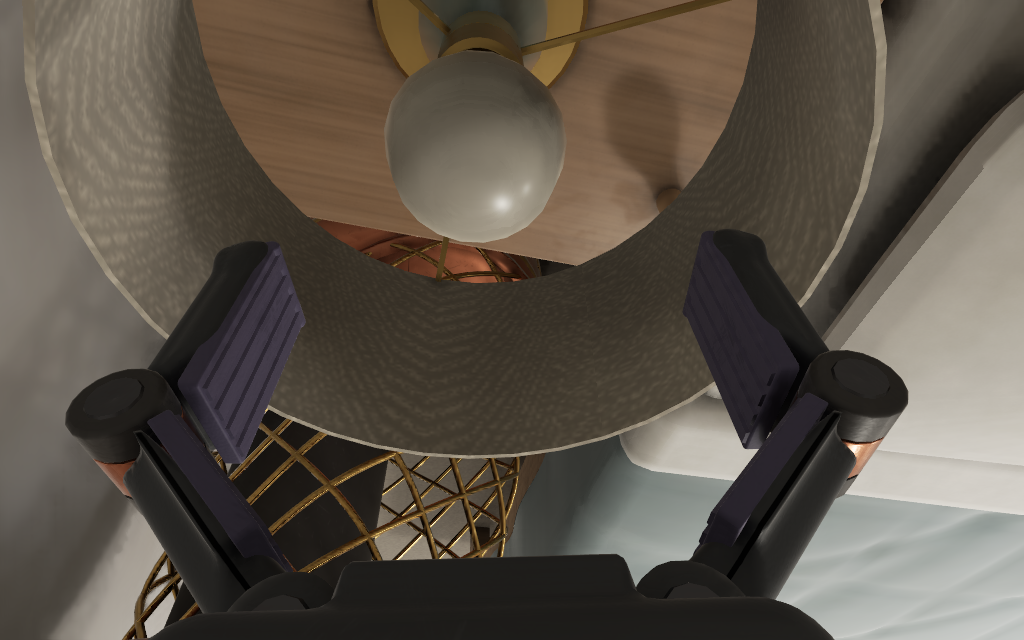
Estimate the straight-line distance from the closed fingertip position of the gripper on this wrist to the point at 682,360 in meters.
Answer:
0.101

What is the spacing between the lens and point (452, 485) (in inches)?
71.91

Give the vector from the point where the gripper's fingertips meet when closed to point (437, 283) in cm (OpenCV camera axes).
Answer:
(-3.7, -1.0, 17.9)

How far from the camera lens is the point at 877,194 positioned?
51.4cm

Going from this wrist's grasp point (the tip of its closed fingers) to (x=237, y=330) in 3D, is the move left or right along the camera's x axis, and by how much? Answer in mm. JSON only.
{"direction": "left", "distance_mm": 48}

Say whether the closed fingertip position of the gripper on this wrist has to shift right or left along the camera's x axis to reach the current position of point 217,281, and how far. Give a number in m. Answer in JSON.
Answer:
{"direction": "left", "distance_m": 0.056}

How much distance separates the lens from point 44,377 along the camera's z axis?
0.648 metres

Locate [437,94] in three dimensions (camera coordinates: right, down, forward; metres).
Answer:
(-0.021, -0.063, 0.155)

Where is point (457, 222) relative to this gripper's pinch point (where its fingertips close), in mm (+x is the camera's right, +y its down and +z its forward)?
(-12, -19, 34)

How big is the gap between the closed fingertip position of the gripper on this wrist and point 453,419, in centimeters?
10.4

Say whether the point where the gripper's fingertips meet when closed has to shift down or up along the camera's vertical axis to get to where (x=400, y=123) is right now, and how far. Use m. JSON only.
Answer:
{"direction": "up", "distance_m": 0.046}

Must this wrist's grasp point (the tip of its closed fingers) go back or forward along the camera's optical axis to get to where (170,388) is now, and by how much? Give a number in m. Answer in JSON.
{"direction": "back", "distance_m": 0.040}

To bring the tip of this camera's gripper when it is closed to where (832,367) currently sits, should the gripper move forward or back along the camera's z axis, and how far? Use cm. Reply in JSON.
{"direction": "back", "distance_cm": 4.3}

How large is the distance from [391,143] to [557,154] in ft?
0.165

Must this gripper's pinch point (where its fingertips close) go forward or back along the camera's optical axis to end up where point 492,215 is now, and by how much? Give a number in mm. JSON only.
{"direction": "forward", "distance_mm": 32}

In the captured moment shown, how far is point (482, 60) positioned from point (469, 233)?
0.051m

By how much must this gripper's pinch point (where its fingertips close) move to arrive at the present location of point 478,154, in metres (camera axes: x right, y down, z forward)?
(-0.005, -0.035, 0.019)

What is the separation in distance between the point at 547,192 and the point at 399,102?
5.2cm

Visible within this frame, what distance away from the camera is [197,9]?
0.401 metres

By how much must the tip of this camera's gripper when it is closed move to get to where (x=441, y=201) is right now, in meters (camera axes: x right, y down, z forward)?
(-0.016, -0.024, 0.029)
